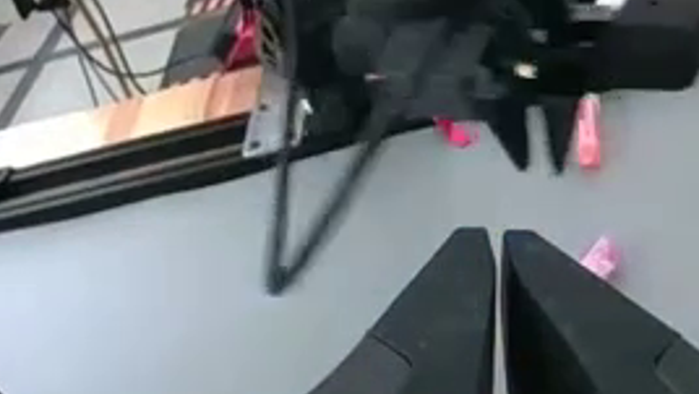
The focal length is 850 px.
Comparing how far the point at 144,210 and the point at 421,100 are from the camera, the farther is the point at 144,210.
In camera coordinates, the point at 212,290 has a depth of 60.9 centimetres.
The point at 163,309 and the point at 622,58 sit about 38.3 centimetres from each other.
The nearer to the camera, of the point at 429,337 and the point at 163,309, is the point at 429,337.
